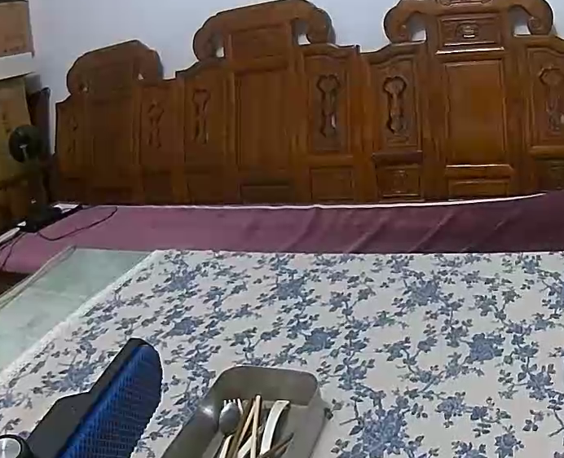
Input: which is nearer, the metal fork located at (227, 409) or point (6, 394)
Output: That would be the metal fork located at (227, 409).
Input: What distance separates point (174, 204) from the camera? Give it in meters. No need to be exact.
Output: 1.88 m or so.
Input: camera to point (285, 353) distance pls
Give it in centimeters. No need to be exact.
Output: 69 cm or so.
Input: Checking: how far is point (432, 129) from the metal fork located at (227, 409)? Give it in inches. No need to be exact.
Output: That's roughly 45 in.
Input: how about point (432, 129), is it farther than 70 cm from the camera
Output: yes
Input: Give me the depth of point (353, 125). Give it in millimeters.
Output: Point (353, 125) sits about 1557 mm away.
